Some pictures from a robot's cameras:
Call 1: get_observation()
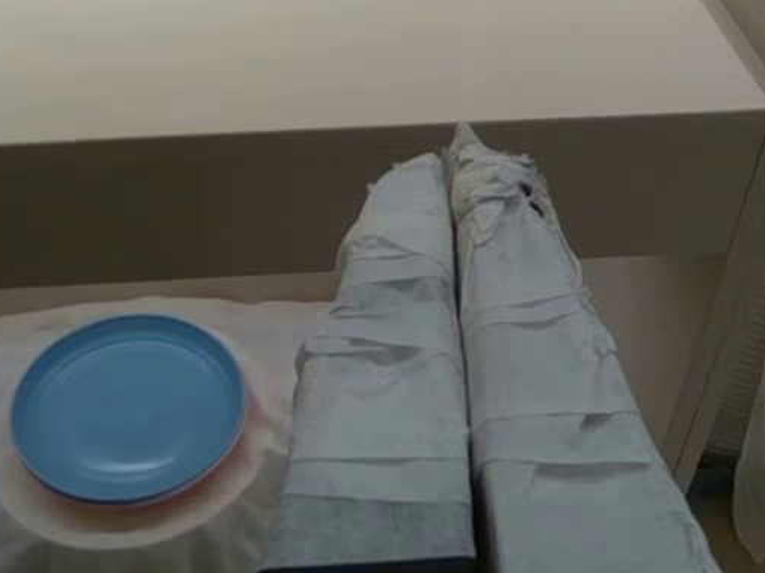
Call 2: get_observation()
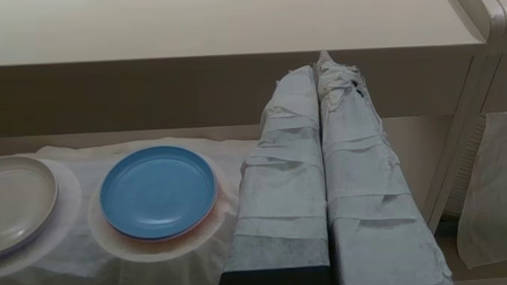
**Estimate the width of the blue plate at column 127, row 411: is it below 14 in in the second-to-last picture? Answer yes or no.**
Yes

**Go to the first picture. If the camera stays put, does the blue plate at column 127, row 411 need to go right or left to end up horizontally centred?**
right

